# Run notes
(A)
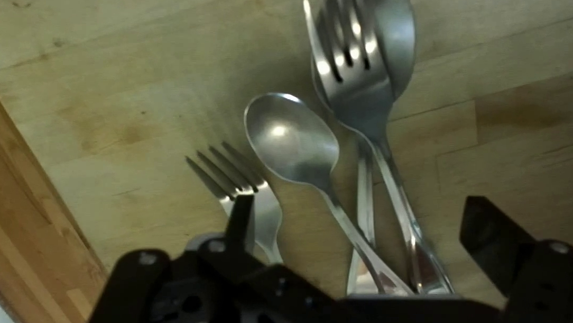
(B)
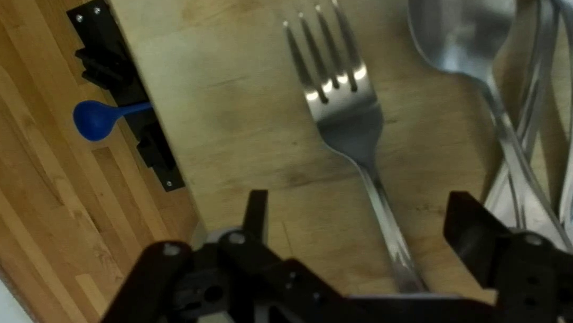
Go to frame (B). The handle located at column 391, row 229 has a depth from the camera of 185 millimetres.
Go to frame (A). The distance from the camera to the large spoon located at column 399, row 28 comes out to 148 millimetres.
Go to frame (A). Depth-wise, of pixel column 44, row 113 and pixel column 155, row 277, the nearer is pixel column 155, row 277.
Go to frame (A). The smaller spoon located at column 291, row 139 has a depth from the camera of 168 millimetres.
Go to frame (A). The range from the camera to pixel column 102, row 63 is 166 millimetres.
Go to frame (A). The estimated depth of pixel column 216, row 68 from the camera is 167 millimetres.
